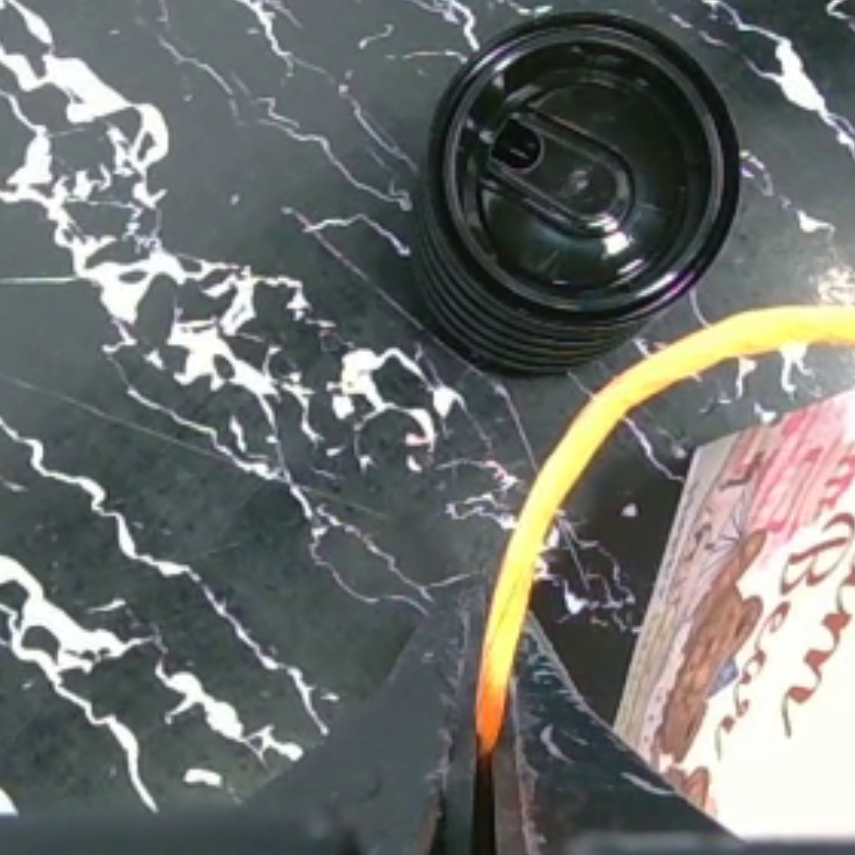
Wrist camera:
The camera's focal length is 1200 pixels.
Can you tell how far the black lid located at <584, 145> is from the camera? 35.1 cm
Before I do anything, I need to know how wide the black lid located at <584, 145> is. 8.7 cm
